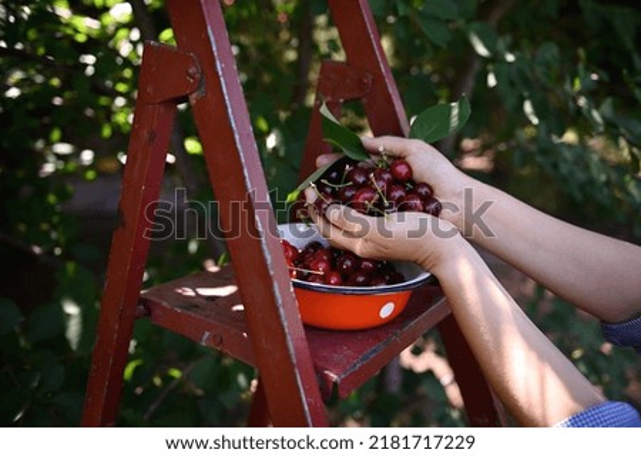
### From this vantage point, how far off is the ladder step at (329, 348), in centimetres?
Seen from the camera, the ladder step at (329, 348) lies at a depth of 104.6 centimetres.

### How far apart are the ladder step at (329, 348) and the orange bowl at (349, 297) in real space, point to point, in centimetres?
The orange bowl at (349, 297) lies at a distance from the ladder step at (329, 348) of about 6.2 centimetres.

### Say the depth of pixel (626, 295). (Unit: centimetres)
From the lens, pixel (626, 295) is about 114.3 centimetres away.

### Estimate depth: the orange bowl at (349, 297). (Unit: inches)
The orange bowl at (349, 297) is at a depth of 41.1 inches.

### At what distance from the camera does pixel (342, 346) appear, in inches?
The range from the camera to pixel (342, 346) is 41.3 inches.

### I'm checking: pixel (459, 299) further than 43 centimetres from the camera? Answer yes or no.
Yes

